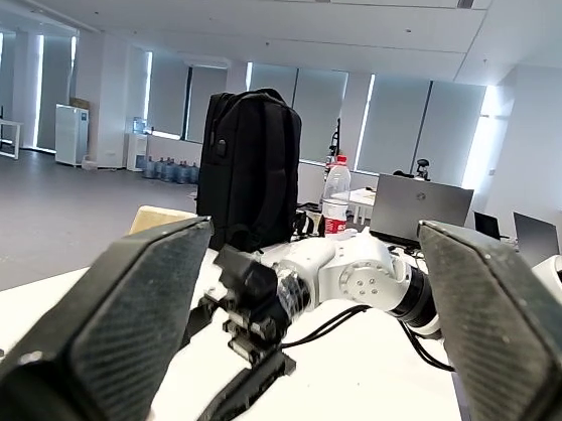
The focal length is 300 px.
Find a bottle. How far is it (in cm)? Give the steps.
Location: (338, 179)
Edges: (323, 194), (348, 197)
Size in pixels = sqrt((348 - 323)^2 + (197 - 194)^2) = 25 px
Physical size: about 7.7 cm
Distance from the camera = focal length * physical size / size in pixels = 300 * 7.7 / 25 = 92.4 cm
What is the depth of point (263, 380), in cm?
23.8
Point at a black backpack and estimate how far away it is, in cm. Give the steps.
Location: (247, 189)
Edges: (201, 166), (296, 172)
Size in pixels = sqrt((296 - 201)^2 + (172 - 166)^2) = 95 px
Physical size: about 25.0 cm
Distance from the camera = focal length * physical size / size in pixels = 300 * 25.0 / 95 = 78.9 cm
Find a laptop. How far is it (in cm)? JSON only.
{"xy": [406, 201], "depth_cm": 116.6}
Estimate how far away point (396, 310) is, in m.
0.299
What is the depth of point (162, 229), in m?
0.079
